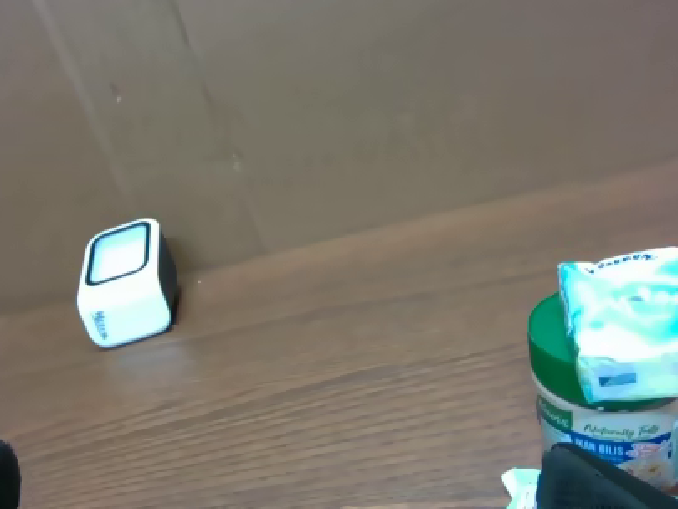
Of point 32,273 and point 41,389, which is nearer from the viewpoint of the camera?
point 41,389

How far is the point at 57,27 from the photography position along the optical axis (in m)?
0.546

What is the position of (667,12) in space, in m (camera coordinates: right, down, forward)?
(0.291, -0.216, 0.522)

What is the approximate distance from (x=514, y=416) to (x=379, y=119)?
0.346 metres

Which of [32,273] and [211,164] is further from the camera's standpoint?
[32,273]

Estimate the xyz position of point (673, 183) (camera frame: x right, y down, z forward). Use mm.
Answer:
(305, -65, 532)

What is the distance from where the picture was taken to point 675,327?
206 millimetres

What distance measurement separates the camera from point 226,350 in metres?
0.478

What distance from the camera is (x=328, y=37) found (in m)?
0.542

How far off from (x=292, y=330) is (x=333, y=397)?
107mm

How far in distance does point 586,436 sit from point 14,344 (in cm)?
62.5

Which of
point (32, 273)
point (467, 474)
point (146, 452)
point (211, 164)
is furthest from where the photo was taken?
point (32, 273)

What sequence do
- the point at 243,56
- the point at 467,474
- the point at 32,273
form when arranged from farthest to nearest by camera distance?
the point at 32,273 > the point at 243,56 > the point at 467,474

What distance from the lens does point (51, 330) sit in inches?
24.41

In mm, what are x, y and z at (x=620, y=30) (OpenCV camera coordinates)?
(256, -205, 530)

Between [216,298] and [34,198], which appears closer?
[216,298]

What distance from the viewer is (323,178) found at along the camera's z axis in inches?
23.93

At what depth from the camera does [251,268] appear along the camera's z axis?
2.042ft

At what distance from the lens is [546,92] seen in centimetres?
55.7

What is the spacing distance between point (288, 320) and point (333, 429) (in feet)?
0.508

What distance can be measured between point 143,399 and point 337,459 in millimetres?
197

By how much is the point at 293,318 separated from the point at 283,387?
95 mm

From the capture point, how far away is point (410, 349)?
412mm
